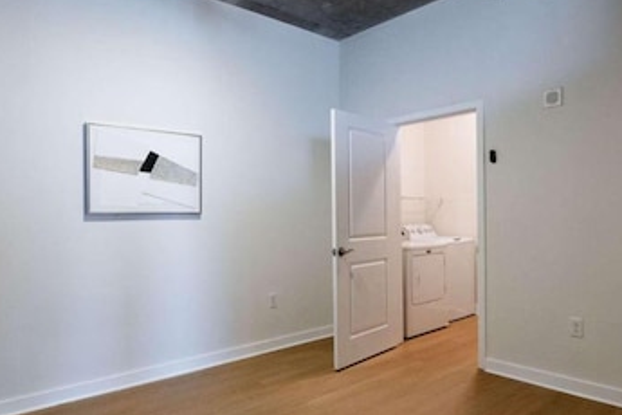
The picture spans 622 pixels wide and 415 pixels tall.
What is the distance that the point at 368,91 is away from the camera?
13.0 feet

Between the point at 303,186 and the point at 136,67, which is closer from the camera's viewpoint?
the point at 136,67

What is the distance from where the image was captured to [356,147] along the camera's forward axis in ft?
11.0

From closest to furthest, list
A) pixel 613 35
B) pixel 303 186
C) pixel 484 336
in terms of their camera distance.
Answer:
pixel 613 35 < pixel 484 336 < pixel 303 186

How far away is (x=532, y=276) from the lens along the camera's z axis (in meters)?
2.77

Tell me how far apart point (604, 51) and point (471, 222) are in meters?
2.72

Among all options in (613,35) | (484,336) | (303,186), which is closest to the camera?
(613,35)

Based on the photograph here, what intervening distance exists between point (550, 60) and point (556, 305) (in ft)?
5.31

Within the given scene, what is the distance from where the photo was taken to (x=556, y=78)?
8.78ft

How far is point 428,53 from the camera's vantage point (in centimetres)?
345

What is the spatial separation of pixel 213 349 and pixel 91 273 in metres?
1.07

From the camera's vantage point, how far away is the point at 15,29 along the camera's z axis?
8.66 feet

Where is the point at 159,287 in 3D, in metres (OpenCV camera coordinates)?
(-1.07, 0.59, 3.10)

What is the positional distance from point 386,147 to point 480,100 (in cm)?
86

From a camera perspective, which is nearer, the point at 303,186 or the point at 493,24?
the point at 493,24

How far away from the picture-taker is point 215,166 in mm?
3399

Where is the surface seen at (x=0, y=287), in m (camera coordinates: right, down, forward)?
(-1.78, 0.47, 2.56)

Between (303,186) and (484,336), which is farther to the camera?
(303,186)

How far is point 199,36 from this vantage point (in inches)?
132

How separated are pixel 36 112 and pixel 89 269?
39.9 inches

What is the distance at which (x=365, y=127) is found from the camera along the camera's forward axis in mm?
3401

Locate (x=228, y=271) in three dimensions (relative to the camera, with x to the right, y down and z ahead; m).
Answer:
(-0.65, 0.52, 3.44)

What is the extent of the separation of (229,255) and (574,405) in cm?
260
